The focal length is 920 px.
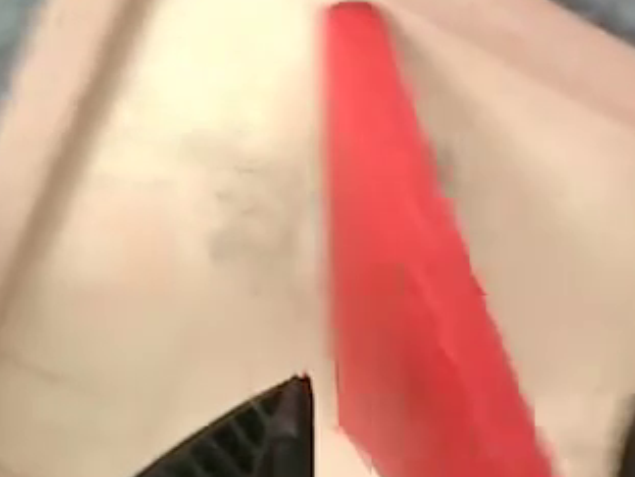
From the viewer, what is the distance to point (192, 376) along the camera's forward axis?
16.5 cm

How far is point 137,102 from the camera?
0.15 meters

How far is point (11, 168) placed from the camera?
0.15 metres

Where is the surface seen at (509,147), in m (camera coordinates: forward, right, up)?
(0.147, 0.031, 0.015)

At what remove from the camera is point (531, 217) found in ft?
0.50

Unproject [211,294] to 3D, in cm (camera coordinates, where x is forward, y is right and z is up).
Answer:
(16.1, -1.8, -1.0)

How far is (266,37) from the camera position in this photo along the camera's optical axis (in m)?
0.15

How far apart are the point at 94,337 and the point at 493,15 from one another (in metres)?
0.09

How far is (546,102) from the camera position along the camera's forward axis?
144 mm

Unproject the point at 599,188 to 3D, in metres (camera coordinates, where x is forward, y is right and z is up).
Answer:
(0.148, 0.046, 0.008)

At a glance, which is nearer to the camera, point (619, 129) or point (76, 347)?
point (619, 129)

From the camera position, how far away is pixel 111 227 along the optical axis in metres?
0.16

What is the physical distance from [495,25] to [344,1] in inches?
0.91

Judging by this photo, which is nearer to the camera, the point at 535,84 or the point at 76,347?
the point at 535,84

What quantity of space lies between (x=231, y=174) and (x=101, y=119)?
23 mm

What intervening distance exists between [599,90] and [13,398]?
113 mm

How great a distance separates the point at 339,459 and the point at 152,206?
5.6 cm

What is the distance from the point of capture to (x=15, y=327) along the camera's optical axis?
16.5 cm

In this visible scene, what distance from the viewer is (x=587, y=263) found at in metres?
0.15

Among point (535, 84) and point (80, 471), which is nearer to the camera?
point (535, 84)

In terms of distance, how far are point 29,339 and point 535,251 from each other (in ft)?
0.29
